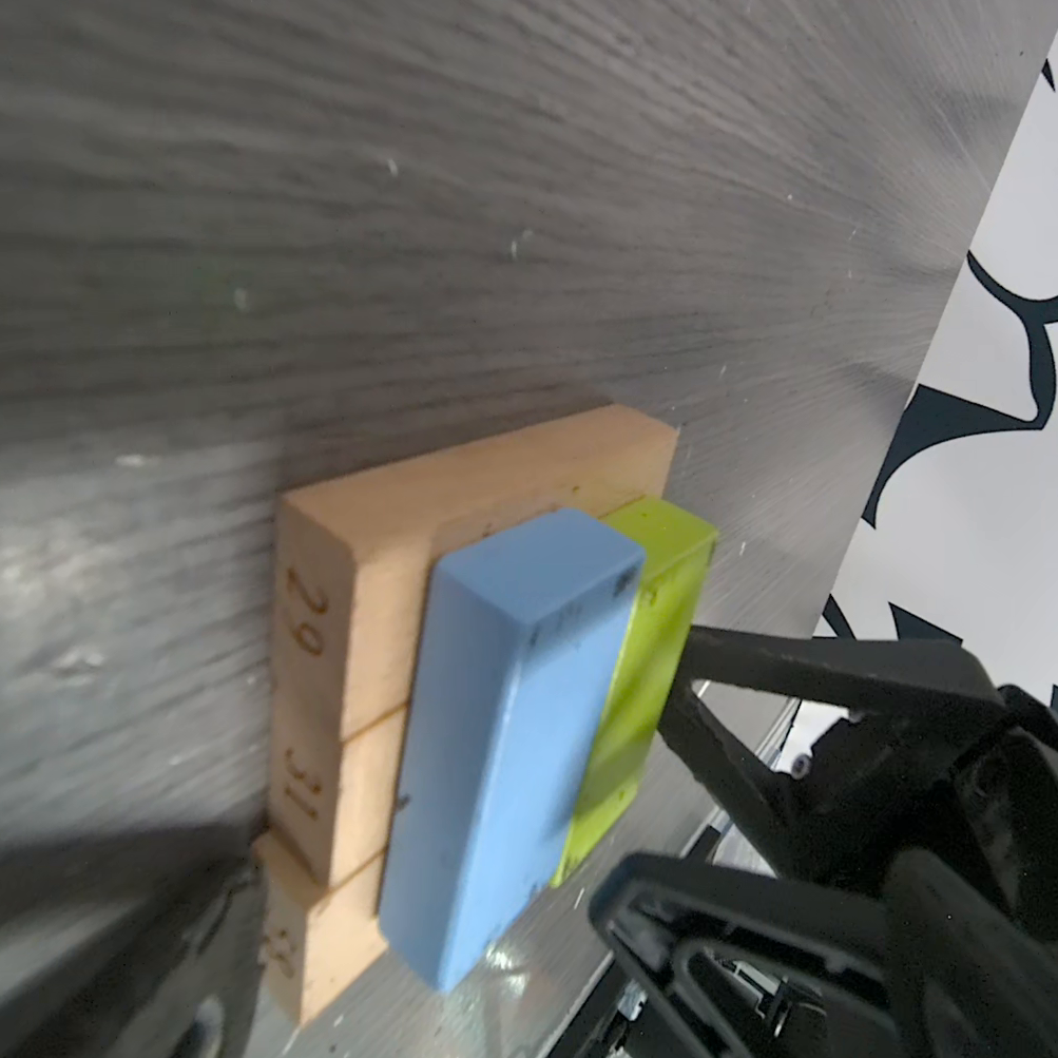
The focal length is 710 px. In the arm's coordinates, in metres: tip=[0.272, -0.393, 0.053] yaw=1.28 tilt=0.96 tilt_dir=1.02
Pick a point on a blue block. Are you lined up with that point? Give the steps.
Blue block: at (535, 594)
Going straight down, the gripper lands at: (497, 852)
Gap right in the picture ≈ 0.013 m
Gap up in the picture ≈ 0.037 m
Picture right, in the arm's axes = (cos(yaw), sin(yaw)) = (cos(1.28), sin(1.28)) = (0.287, 0.958)
Picture up, in the arm's axes = (-sin(yaw), cos(yaw)) = (-0.958, 0.287)
Move = gap right × picture right + gap up × picture up = 0.013 × (0.287, 0.958) + 0.037 × (-0.958, 0.287) = (-0.032, 0.023) m
Target = tip + move = (0.272, -0.393) + (-0.032, 0.023) = (0.240, -0.370) m
Length of the move = √((-0.032)² + 0.023²) = 0.039 m
Lined up (within 0.02 m)? 0.039 ≥ 0.02, so no
